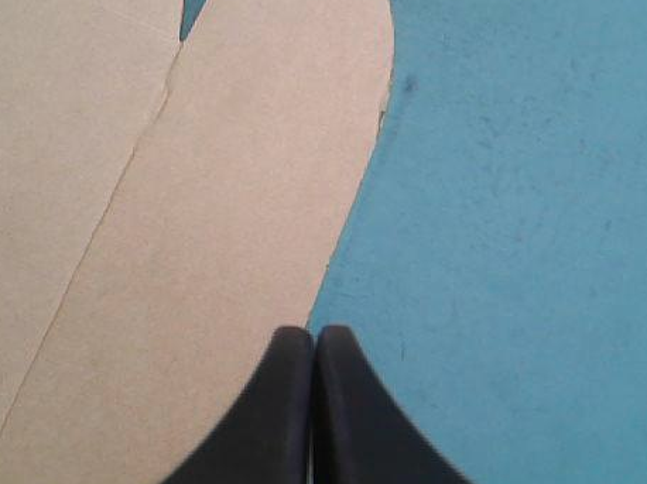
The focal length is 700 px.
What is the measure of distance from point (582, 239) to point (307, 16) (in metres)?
0.164

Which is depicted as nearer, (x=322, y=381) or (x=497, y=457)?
(x=322, y=381)

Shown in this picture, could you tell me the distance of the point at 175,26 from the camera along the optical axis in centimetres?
31.2

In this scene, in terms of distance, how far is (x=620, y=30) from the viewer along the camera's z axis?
339mm

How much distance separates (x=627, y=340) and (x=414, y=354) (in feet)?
0.319

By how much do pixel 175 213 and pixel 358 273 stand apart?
8.4 cm

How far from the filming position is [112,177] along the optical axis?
301mm

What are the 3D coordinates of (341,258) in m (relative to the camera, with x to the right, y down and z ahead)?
(0.008, 0.007, 0.311)

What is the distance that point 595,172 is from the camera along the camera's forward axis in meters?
0.330

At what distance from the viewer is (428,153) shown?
0.321 meters

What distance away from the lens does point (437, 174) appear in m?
0.321

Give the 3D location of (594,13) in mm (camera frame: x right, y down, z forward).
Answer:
(132, -112, 339)

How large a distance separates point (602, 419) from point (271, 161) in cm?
18.4

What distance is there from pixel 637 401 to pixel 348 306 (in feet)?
0.441

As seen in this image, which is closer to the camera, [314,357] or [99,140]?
[314,357]

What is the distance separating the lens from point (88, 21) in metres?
0.306

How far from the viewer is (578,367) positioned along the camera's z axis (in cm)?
31.8

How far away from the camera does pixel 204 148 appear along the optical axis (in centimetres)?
30.9

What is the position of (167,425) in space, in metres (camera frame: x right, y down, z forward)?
(-0.065, 0.076, 0.294)

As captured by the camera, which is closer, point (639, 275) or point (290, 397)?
point (290, 397)

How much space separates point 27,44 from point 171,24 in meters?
0.063
